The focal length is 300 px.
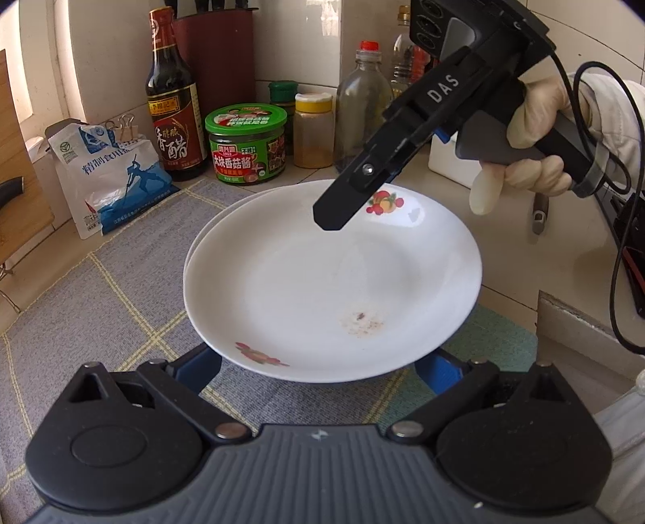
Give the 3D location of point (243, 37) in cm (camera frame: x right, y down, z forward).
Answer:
(-10.8, -33.2, 32.6)

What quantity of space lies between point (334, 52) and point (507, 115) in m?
0.274

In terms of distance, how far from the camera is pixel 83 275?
249 mm

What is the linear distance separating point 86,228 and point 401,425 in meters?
0.410

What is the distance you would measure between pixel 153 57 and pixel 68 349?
345 millimetres

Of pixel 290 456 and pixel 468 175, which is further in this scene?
pixel 468 175

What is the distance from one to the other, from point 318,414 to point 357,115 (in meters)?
0.309

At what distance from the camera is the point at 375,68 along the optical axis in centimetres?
28.3

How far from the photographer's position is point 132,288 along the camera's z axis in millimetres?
238

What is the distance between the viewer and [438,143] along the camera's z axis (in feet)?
1.195

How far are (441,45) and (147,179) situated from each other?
341mm

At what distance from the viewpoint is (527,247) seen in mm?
289

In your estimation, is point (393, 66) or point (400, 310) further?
point (393, 66)

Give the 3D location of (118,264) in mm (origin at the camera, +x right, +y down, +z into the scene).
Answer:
(-205, -5, 259)

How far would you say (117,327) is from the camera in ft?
0.684

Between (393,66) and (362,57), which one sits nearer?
(362,57)

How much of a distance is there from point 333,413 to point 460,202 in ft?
0.993

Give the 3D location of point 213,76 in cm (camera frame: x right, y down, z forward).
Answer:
(-14.6, -26.7, 33.5)

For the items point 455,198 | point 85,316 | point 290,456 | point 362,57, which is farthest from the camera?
point 455,198

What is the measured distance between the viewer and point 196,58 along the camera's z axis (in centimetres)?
30.6

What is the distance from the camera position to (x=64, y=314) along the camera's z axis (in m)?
0.213

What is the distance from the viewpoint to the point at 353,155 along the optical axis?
354mm

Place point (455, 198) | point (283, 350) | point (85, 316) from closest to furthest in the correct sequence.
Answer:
point (283, 350)
point (85, 316)
point (455, 198)
